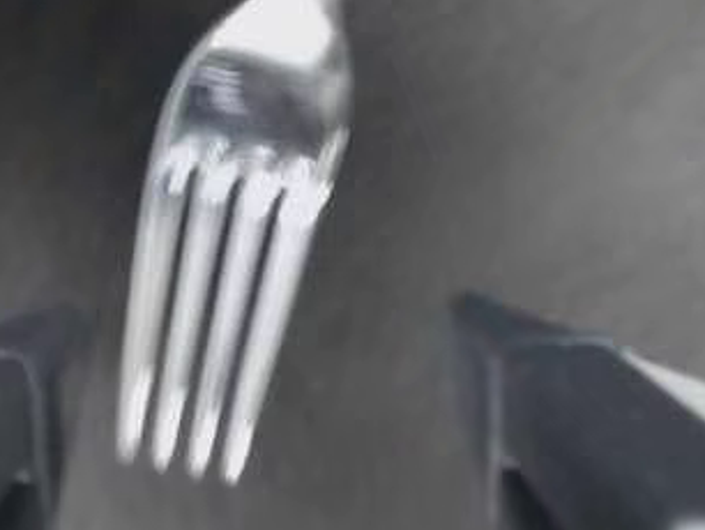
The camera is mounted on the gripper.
Input: Estimate the distance that separates pixel 81,217 and pixel 104,44. Answer in centimetres. Leave out the unit.
Output: 2.7
Input: How far is pixel 155,70 from me, looking through this camera in centimetres? Leave out the unit.
Output: 21.2
Input: What is the distance between the camera and pixel 192,489 in centimetres? Leave out the unit.
Output: 24.0
Input: What's the depth of pixel 127,263 in this frame in centimetres? Leave out the unit.
Output: 22.3
